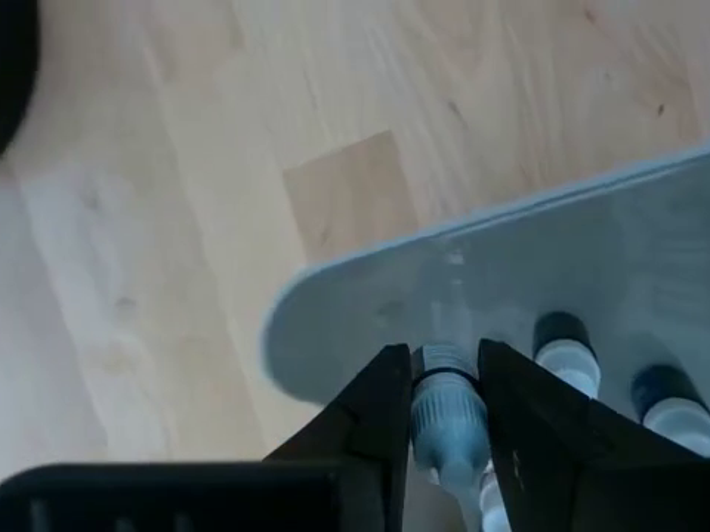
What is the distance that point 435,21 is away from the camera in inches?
6.17

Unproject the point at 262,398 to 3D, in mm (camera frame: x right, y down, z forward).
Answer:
(-39, 57, 208)

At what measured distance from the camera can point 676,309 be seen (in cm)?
14.1

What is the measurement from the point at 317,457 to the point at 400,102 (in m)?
0.135

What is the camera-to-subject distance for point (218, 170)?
0.198 m

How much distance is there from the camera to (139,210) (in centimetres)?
21.7

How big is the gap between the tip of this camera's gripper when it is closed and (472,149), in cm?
8.1

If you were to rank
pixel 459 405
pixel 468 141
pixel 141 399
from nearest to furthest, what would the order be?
pixel 459 405 → pixel 468 141 → pixel 141 399

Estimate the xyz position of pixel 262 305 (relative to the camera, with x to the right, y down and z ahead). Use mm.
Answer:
(-37, 16, 200)

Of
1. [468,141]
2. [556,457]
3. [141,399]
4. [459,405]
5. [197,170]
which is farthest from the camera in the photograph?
[141,399]

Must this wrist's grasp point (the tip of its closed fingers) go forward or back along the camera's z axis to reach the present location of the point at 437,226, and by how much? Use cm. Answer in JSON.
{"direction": "forward", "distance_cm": 5.1}

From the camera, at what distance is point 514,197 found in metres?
0.156

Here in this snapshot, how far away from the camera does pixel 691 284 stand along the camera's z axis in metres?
0.138

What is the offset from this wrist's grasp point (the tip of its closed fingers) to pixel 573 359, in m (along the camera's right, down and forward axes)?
(0.041, 0.006, 0.021)

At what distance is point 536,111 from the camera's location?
0.149 meters

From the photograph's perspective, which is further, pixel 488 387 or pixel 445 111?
pixel 445 111

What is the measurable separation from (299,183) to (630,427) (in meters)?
0.146

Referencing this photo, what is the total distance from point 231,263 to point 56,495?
169 millimetres

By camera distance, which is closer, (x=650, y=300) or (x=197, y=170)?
(x=650, y=300)

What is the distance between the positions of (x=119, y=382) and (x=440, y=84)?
20.0cm

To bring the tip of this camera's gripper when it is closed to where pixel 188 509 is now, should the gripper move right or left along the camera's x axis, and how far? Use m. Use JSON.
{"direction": "left", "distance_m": 0.032}

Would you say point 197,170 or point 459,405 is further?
point 197,170

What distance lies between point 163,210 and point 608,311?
18.0 cm

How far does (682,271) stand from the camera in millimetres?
138

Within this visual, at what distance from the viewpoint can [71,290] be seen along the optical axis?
241 mm

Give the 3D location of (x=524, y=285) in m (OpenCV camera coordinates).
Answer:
(0.056, 0.007, 0.153)

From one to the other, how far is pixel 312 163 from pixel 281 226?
2.8 centimetres
